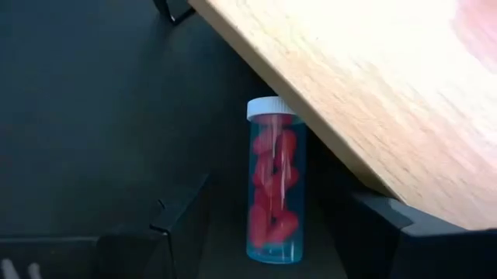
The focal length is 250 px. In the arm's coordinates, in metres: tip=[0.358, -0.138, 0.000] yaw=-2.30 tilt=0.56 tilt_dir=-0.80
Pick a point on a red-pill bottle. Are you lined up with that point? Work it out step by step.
Red-pill bottle: at (273, 180)
Spot straight below the gripper: (271, 179)
Error right in the image ~ -0.001 m
Error up in the image ~ -0.001 m
Image right, in the arm's axes = (cos(yaw), sin(yaw)) = (cos(-2.30), sin(-2.30)) = (-0.666, -0.746)
Image up, in the arm's axes = (-sin(yaw), cos(yaw)) = (0.746, -0.666)
Move = error right * image right + error up * image up = -0.001 * (-0.666, -0.746) + (-0.001) * (0.746, -0.666) = (0.000, 0.001) m
Goal = tip + move = (0.358, -0.138) + (0.000, 0.001) = (0.358, -0.137) m
Length of the move = sqrt(0.000**2 + 0.001**2) = 0.001 m
Lined up (within 0.02 m)? 0.001 < 0.02, so yes
